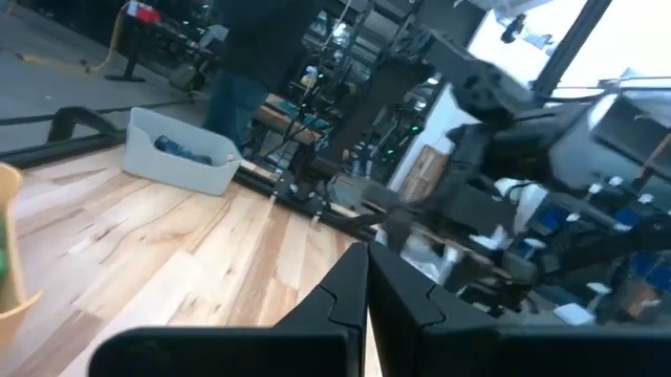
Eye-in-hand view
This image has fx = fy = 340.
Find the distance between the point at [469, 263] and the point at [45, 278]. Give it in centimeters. 42.1 centimetres
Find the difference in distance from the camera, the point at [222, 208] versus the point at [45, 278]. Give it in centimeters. 30.3 centimetres
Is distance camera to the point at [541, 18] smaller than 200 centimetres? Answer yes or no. no
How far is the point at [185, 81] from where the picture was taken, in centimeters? 473.2 centimetres
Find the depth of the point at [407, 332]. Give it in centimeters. 6.5 centimetres
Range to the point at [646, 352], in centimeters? 3.6 centimetres
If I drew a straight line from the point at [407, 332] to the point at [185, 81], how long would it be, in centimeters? 537.7 centimetres
